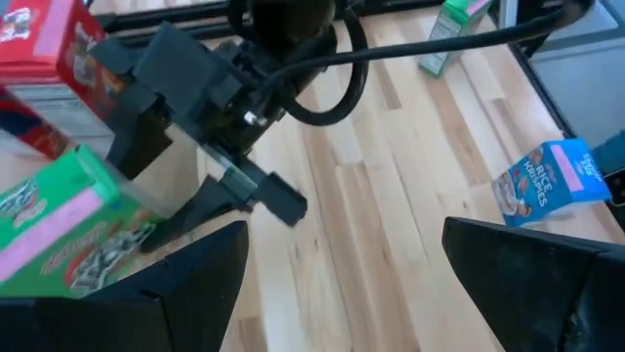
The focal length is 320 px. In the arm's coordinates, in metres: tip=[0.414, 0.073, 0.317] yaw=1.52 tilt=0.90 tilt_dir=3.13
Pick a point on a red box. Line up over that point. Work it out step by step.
Red box: pixel (55, 78)
Going straight down, the gripper lands at: (341, 333)
Gap right in the image ≈ -0.179 m
Gap up in the image ≈ 0.120 m
Image right, in the arm's axes = (cos(yaw), sin(yaw)) = (cos(1.52), sin(1.52)) = (0.051, 0.999)
Image up, in the arm's axes = (-sin(yaw), cos(yaw)) = (-0.999, 0.051)
Move = gap right × image right + gap up × image up = -0.179 × (0.051, 0.999) + 0.120 × (-0.999, 0.051) = (-0.129, -0.173) m
New position = tip + move = (0.414, 0.073) + (-0.129, -0.173) = (0.285, -0.100) m
Length of the move = √((-0.129)² + (-0.173)²) = 0.216 m
Lined up already (within 0.02 m)? 0.216 ≥ 0.02, so no
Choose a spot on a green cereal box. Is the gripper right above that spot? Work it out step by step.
Green cereal box: pixel (79, 220)
Going straight down, the gripper lands at: (341, 333)
Gap right in the image ≈ -0.122 m
Gap up in the image ≈ 0.019 m
Image right, in the arm's axes = (cos(yaw), sin(yaw)) = (cos(1.52), sin(1.52)) = (0.051, 0.999)
Image up, in the arm's axes = (-sin(yaw), cos(yaw)) = (-0.999, 0.051)
Move = gap right × image right + gap up × image up = -0.122 × (0.051, 0.999) + 0.019 × (-0.999, 0.051) = (-0.025, -0.121) m
New position = tip + move = (0.414, 0.073) + (-0.025, -0.121) = (0.389, -0.048) m
Length of the move = √((-0.025)² + (-0.121)²) = 0.124 m
Lined up (within 0.02 m)? 0.124 ≥ 0.02, so no
